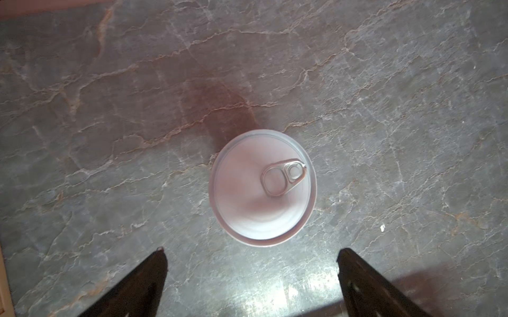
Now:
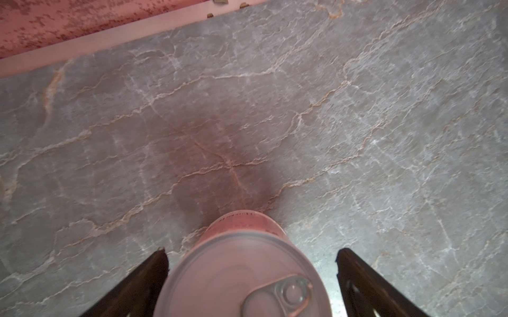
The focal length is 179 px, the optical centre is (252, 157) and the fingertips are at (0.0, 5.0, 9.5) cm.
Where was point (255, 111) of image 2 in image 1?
[272, 64]
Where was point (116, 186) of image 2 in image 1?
[159, 112]
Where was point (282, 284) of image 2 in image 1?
[288, 165]
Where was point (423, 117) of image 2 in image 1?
[399, 84]
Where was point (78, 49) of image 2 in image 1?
out of view
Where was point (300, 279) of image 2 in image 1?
[299, 164]
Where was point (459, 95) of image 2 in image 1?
[429, 70]
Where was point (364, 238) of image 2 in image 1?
[342, 168]
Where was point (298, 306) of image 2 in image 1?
[297, 179]
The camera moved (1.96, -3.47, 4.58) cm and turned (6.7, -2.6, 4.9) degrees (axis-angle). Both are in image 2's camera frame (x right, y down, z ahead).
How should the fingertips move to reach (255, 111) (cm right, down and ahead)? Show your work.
Match in image 1: (272, 64)
Lens distortion: small, but non-square pixels can throw off triangulation
Depth ~ 15.0 cm
Right of the camera ~ 0.3 cm
Down from the camera ~ -3.6 cm
Offset = (right, down, depth) - fingertips = (0.3, -3.6, 15.0) - (0.0, 5.0, 9.5) = (0.3, -8.6, 5.5) cm
Would the fingertips close on that exact spot? no
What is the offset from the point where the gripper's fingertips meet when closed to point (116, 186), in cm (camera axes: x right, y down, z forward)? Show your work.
Match in image 1: (159, 112)
Lens distortion: small
With the camera's turn undone = (159, 112) rotated by (-6.7, 2.6, -4.9) degrees = (168, 142)
Parallax in x = 168 - 116 = 52 px
Pixels from centre = 168 - 252 = -84 px
Depth = (focal length * move right - pixels from centre * move ahead) / parallax = (179 * 1.96 - (-84) * 4.58) / 52 = (350.84 - (-384.72)) / 52 = 735.56 / 52 = 14.1 cm
Right of the camera = (x - centre x) * depth / focal length = (116 - 252) * 14.1 / 179 = -10.7 cm
Down from the camera = (y - centre y) * depth / focal length = (186 - 157) * 14.1 / 179 = 2.3 cm
Offset = (right, down, depth) - fingertips = (-10.7, 2.3, 14.1) - (0.0, 5.0, 9.5) = (-10.7, -2.7, 4.6) cm
Would the fingertips close on that exact spot? no
